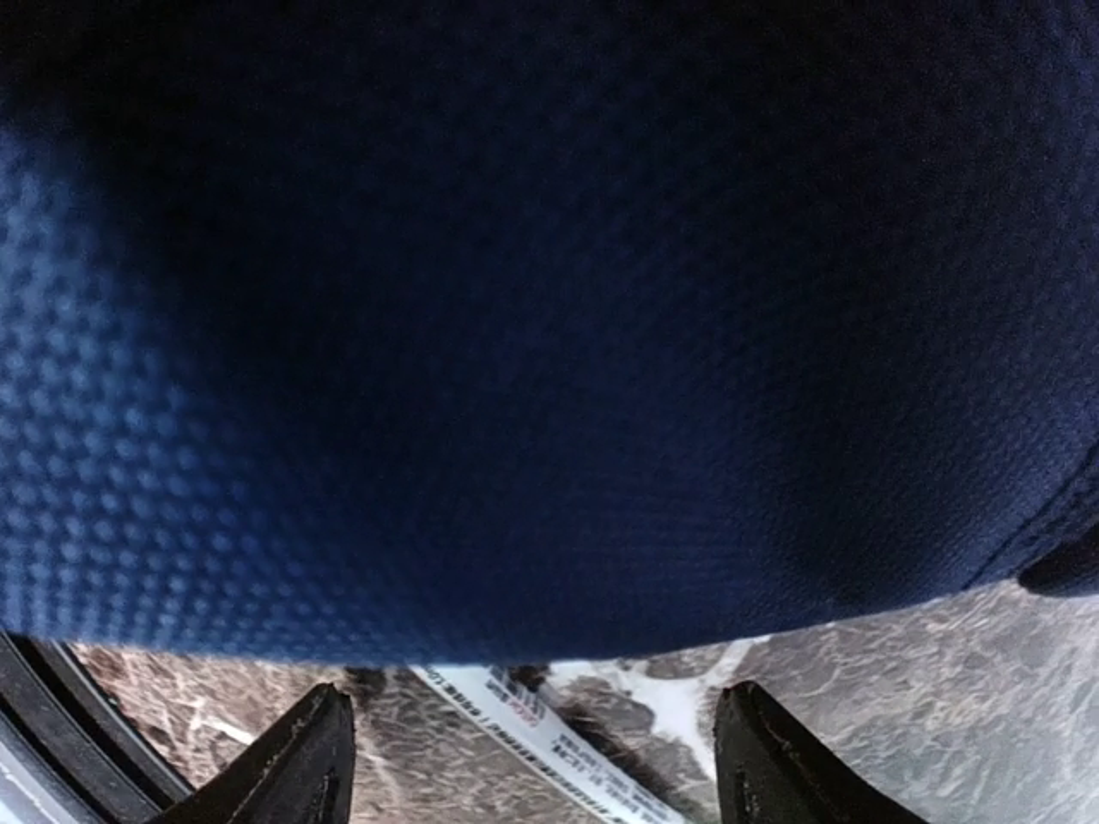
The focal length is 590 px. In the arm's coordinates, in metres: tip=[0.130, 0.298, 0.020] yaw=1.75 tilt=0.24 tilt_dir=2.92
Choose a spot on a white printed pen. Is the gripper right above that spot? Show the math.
White printed pen: pixel (553, 733)
Spot straight below the gripper: (531, 680)
Gap right in the picture ≈ 0.004 m
Gap up in the picture ≈ -0.014 m
Picture right, in the arm's axes = (cos(yaw), sin(yaw)) = (cos(1.75), sin(1.75)) = (-0.178, 0.984)
Picture up, in the arm's axes = (-sin(yaw), cos(yaw)) = (-0.984, -0.178)
Move = gap right * picture right + gap up * picture up = 0.004 * (-0.178, 0.984) + (-0.014) * (-0.984, -0.178) = (0.013, 0.006) m
Goal = tip + move = (0.130, 0.298) + (0.013, 0.006) = (0.143, 0.304) m
Length of the move = sqrt(0.013^2 + 0.006^2) = 0.014 m
Lined up (within 0.02 m)? 0.014 < 0.02, so yes
